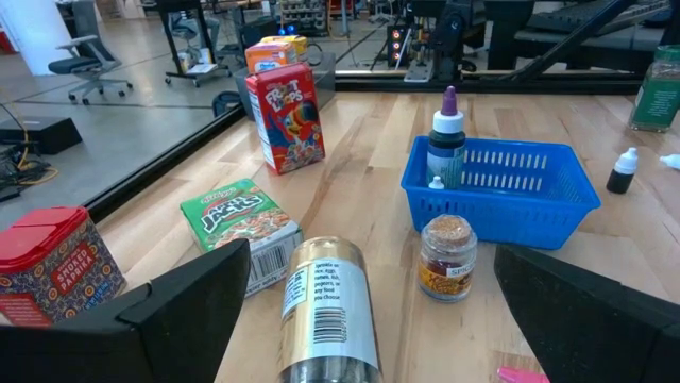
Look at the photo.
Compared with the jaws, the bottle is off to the right.
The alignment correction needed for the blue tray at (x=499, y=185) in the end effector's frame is 18 centimetres to the right and 8 centimetres down.
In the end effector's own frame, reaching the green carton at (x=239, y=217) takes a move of 12 centimetres to the left, 9 centimetres down and 22 centimetres forward.
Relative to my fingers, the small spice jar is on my right.
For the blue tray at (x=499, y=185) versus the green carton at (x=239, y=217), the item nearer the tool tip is the green carton.
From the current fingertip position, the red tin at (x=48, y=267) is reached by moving 23 centimetres to the left, 8 centimetres down and 12 centimetres forward.
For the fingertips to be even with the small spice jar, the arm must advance 15 centimetres.
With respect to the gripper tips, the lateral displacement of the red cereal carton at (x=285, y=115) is 9 centimetres to the left.
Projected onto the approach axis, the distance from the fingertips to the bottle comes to 28 centimetres.
